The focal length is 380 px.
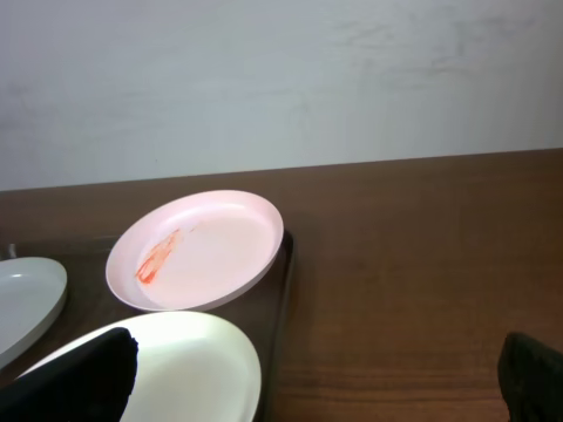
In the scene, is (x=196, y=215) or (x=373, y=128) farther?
(x=373, y=128)

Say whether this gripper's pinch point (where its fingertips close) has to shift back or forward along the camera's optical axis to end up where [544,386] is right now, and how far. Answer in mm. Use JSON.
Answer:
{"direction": "back", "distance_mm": 23}

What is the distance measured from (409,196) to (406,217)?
0.171ft

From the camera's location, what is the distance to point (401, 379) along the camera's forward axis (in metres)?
0.27

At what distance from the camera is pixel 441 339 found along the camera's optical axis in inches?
11.35

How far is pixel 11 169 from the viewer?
725 millimetres

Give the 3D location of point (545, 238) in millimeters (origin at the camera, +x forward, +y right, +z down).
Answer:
(368, 273, 29)

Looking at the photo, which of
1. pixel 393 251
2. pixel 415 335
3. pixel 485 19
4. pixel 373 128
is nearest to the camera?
pixel 415 335

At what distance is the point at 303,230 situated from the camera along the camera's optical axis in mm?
460

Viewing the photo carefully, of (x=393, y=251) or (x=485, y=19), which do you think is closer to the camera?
(x=393, y=251)

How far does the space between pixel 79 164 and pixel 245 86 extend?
0.34 m

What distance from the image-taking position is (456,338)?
28.6 cm

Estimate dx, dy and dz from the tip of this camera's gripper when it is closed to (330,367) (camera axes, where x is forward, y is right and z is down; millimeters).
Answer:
(191, 29, 84)

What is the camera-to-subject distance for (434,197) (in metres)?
0.47

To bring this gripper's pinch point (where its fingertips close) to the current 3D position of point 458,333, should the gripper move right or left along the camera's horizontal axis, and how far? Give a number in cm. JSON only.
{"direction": "right", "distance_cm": 13.1}

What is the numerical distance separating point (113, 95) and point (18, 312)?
356mm

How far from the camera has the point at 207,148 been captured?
0.64 metres

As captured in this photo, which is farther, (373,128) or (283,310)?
(373,128)

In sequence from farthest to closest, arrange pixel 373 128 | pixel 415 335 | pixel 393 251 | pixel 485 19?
pixel 373 128
pixel 485 19
pixel 393 251
pixel 415 335

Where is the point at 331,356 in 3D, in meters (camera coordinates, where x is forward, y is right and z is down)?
(0.294, 0.039, 0.114)

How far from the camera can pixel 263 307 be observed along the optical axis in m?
0.35

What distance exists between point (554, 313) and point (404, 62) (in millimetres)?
379

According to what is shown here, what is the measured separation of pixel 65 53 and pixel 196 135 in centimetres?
22.4

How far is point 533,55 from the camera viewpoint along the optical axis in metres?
0.49

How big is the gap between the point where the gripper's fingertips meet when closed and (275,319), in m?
0.25

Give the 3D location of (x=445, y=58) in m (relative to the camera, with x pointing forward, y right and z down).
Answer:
(0.510, 0.228, -0.214)

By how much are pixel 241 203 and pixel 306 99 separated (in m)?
0.21
